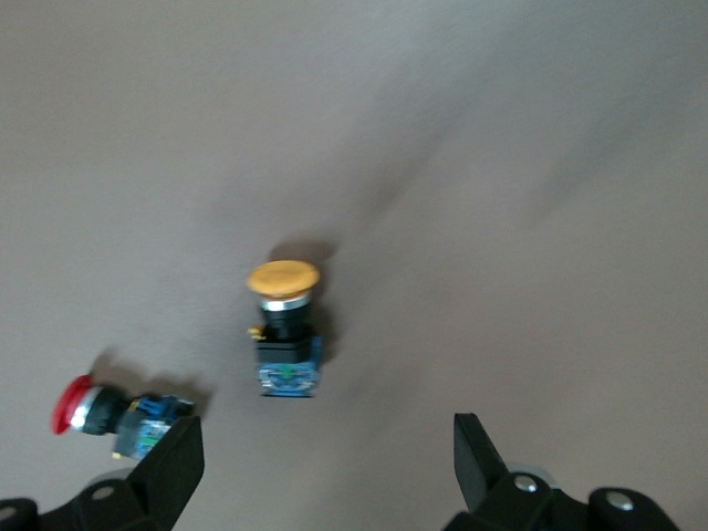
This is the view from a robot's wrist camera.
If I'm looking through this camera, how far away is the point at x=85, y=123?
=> 23.7cm
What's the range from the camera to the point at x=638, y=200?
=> 24.2cm
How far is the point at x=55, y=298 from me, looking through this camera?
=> 27.3cm
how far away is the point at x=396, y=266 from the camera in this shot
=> 25.9cm
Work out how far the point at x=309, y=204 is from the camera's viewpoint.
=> 24.9cm
